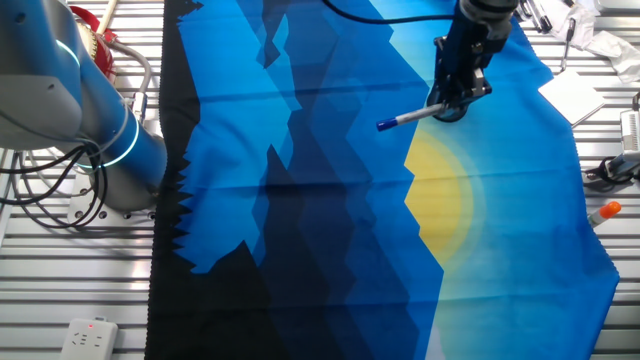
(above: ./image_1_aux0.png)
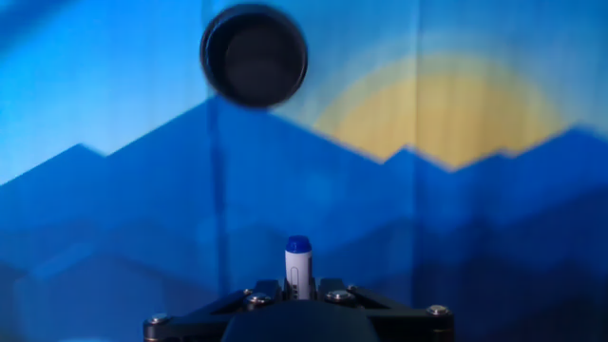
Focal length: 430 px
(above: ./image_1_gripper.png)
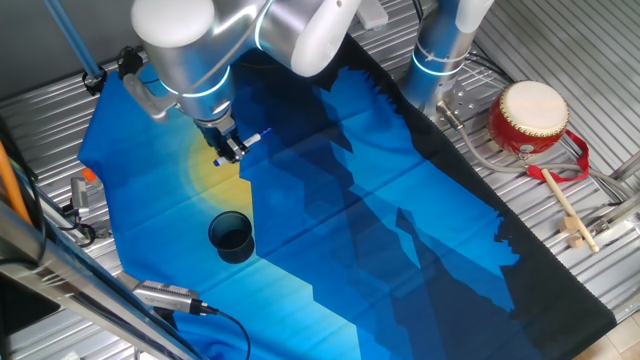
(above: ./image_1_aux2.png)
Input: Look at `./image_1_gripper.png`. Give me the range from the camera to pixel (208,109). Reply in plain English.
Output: It's roughly 45.5 cm from the lens.
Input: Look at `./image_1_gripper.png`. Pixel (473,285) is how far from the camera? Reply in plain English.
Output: Roughly 49.4 cm from the viewpoint.
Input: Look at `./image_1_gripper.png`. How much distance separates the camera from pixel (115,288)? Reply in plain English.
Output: It's roughly 48.7 cm from the lens.
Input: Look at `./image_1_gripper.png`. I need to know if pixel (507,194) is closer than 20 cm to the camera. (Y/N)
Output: N.
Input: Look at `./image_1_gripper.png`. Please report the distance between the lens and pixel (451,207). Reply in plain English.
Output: Maybe 47.9 cm.
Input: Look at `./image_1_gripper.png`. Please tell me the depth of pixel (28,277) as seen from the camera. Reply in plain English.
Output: Maybe 48.3 cm.
